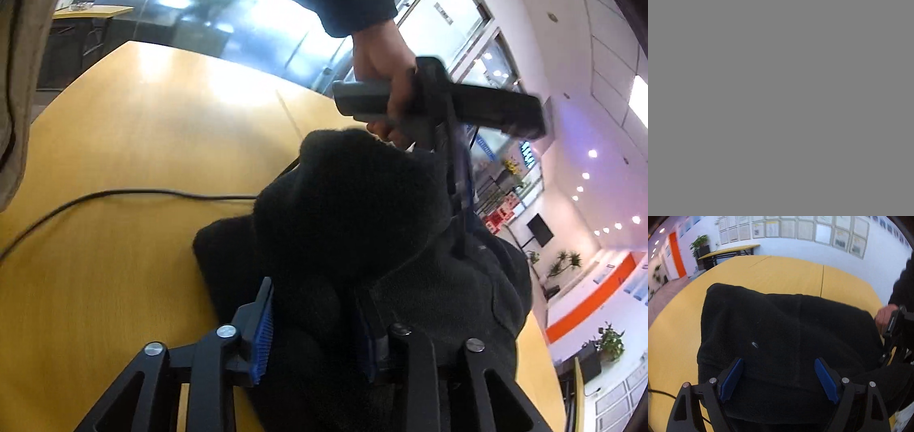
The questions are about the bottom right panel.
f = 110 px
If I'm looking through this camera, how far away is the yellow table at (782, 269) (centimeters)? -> Roughly 37.3 centimeters.
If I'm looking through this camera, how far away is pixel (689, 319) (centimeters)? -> Roughly 19.7 centimeters.
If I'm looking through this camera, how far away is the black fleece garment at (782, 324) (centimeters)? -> Roughly 14.2 centimeters.
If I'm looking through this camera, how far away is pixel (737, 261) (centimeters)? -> Roughly 49.3 centimeters.
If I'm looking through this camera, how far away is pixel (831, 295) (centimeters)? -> Roughly 26.4 centimeters.
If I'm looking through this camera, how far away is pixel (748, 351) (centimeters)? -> Roughly 12.0 centimeters.
